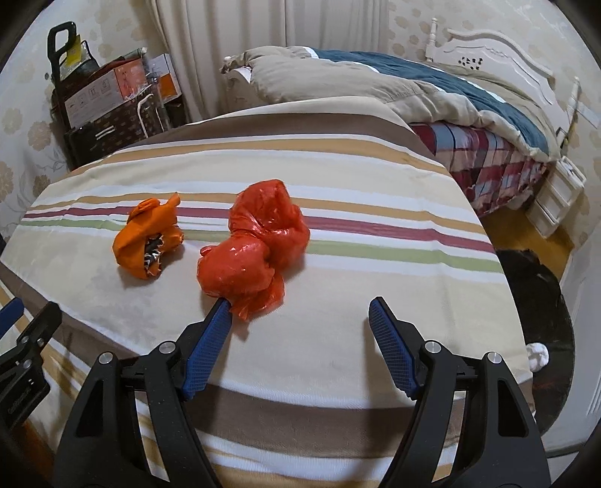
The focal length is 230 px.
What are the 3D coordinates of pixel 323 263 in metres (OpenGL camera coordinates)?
(0.014, -0.013, -0.145)

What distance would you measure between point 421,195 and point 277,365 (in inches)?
7.04

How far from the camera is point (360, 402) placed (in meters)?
0.091

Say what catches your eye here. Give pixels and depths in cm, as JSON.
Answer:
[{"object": "red bag", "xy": [255, 255], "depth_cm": 11.2}]

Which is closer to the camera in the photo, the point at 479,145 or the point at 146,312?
the point at 146,312

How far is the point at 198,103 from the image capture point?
1.437 meters

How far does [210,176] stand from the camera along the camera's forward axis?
0.689 feet

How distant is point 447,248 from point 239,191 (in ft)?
0.576

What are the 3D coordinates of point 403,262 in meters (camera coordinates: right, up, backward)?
(0.068, -0.013, -0.143)

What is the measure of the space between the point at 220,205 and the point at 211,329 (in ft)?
0.399

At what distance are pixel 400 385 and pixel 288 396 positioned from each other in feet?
0.183

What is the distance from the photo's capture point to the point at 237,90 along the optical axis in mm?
1079

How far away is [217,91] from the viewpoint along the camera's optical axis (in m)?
1.437

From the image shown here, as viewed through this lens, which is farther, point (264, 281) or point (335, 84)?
point (335, 84)

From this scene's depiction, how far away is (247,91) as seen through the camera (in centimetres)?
59.4

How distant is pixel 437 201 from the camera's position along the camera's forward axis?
7.19 inches

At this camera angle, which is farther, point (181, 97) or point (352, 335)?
point (181, 97)

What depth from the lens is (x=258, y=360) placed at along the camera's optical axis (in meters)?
0.107
